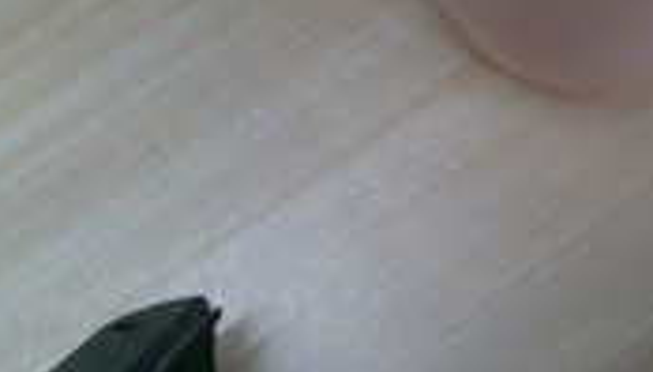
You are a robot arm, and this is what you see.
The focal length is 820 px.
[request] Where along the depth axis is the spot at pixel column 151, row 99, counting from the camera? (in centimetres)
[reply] 11.8 centimetres.
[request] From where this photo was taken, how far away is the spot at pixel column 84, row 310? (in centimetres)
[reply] 11.0 centimetres.
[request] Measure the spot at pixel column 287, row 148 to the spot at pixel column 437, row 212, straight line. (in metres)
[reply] 0.022 metres.
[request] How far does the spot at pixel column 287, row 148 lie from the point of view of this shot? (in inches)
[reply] 4.5 inches.
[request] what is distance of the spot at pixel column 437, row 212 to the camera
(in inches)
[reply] 4.3 inches.
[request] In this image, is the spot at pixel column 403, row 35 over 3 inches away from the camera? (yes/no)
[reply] Yes.
